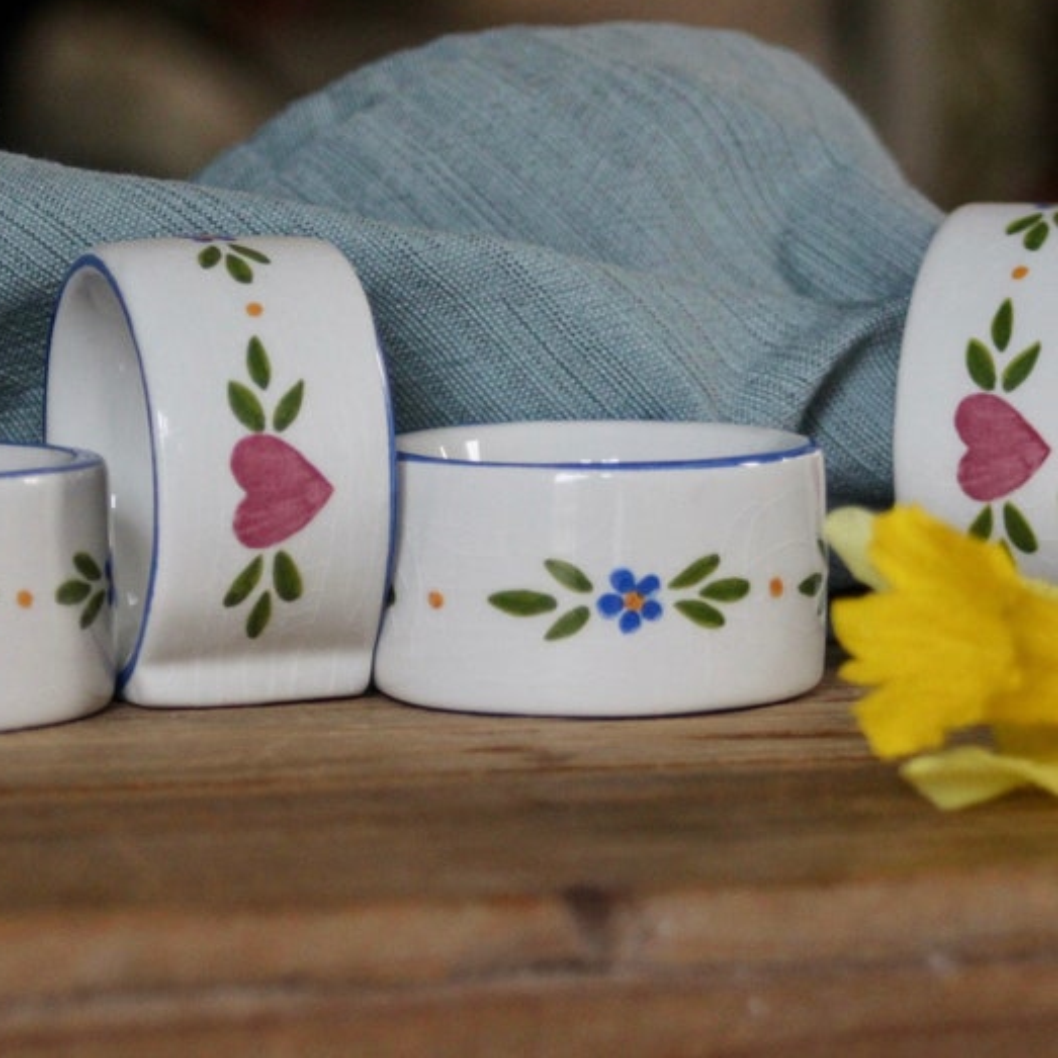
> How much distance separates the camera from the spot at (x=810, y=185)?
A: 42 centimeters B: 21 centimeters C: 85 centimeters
A
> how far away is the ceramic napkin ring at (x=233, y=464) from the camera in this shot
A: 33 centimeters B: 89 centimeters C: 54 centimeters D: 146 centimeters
A
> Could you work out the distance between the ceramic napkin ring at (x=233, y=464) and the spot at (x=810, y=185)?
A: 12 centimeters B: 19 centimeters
A
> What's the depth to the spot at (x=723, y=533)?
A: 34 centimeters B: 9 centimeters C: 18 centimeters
A
